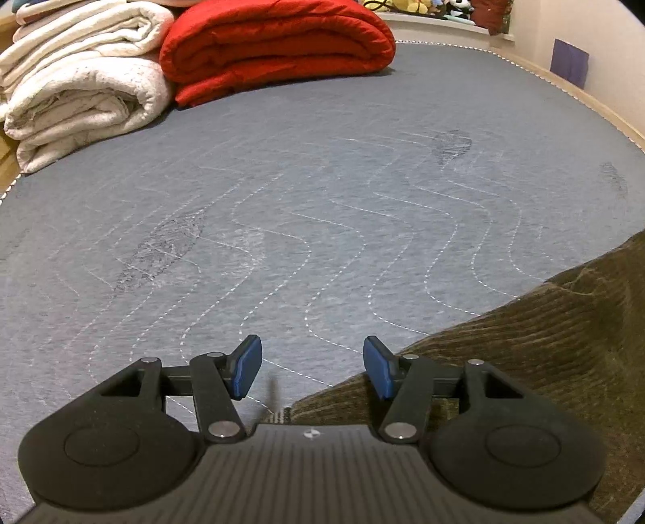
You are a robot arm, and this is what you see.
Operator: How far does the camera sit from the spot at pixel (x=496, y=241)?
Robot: 28.4 centimeters
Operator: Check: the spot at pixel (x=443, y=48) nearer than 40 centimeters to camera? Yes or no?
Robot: No
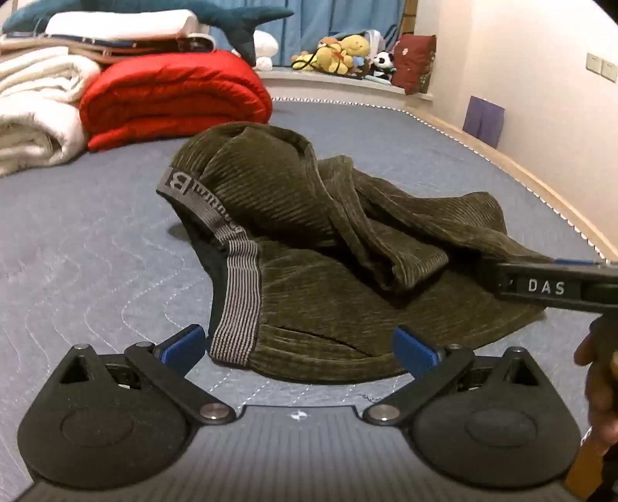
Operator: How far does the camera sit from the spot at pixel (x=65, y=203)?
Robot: 44.8 centimeters
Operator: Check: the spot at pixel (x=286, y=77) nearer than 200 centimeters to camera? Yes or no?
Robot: Yes
